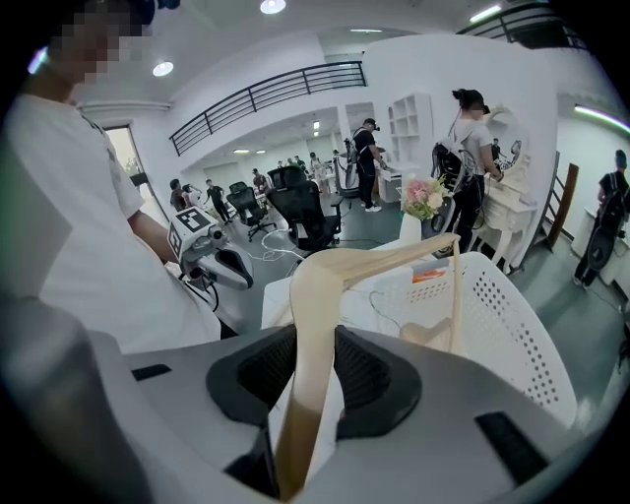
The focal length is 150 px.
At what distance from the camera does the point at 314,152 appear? about 13.7 ft
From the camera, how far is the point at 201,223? about 0.8 ft
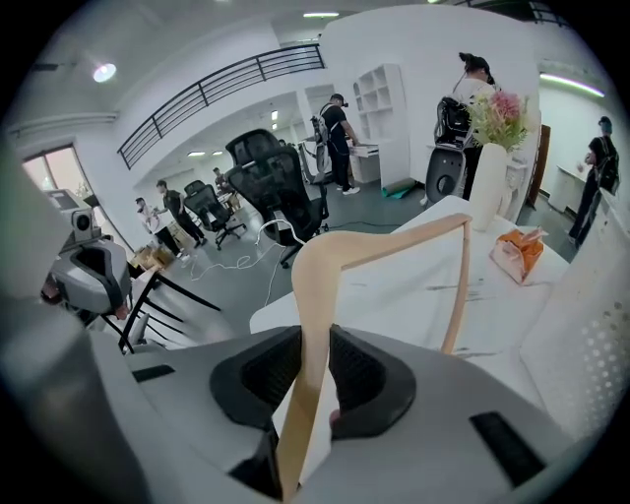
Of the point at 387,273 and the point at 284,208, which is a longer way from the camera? the point at 284,208
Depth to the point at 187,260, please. about 8.0 ft
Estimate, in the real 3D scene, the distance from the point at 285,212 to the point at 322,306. about 3.3 ft
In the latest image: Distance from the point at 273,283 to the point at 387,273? about 4.3 ft
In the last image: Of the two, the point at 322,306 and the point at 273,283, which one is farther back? the point at 273,283
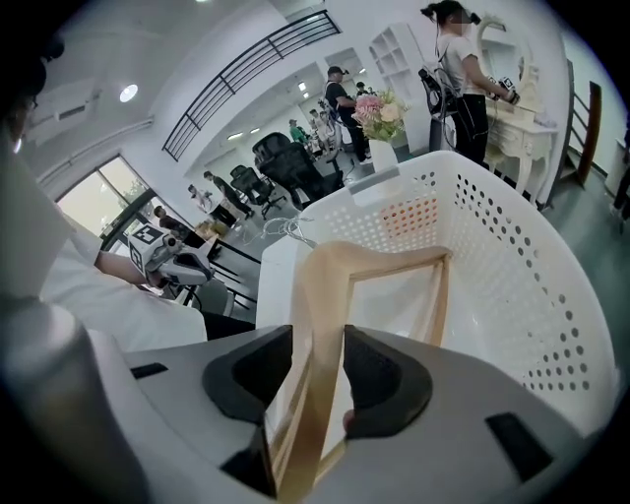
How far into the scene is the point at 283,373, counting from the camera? about 0.3 ft
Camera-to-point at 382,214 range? about 0.8 ft
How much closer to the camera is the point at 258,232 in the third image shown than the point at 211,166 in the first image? 4.4 ft
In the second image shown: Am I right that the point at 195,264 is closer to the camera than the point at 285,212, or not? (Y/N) N
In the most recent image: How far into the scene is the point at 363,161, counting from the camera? about 7.8 ft
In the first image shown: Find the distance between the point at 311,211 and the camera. about 4.2 ft
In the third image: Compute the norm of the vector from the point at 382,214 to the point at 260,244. about 8.0 ft
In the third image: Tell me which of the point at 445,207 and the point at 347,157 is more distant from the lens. the point at 347,157
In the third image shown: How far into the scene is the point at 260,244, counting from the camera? about 7.9 ft
